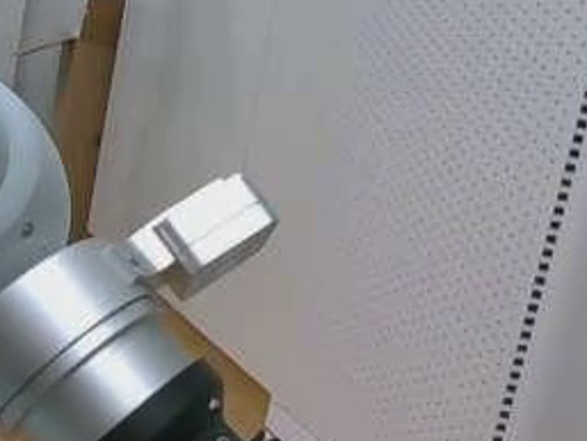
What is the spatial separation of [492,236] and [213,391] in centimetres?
64.9

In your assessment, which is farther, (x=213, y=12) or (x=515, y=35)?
(x=213, y=12)

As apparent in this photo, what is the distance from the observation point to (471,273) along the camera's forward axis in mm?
943

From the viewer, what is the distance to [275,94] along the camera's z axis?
163.0 cm

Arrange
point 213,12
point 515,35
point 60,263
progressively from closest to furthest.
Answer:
1. point 60,263
2. point 515,35
3. point 213,12

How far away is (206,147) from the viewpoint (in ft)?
6.330

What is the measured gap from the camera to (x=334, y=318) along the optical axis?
1.207 meters

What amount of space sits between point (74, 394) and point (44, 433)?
18mm

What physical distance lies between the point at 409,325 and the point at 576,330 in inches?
9.37

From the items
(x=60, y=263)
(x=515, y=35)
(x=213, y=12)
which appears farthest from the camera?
(x=213, y=12)

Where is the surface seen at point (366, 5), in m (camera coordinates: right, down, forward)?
(0.105, -0.292, 1.281)

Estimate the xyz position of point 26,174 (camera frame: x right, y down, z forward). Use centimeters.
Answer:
(-8.9, -1.4, 32.0)

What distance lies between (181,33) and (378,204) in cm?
117.8

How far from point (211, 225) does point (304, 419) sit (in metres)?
0.941

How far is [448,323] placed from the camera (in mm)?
967

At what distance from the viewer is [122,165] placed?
2.530 m

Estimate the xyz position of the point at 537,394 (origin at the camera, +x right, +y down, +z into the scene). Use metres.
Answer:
(0.240, 0.170, 0.844)

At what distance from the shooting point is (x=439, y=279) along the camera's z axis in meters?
0.995

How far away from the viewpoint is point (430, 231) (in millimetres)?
1026

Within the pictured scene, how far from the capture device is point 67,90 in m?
2.787

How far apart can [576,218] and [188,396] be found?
613mm

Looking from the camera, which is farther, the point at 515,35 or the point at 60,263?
the point at 515,35
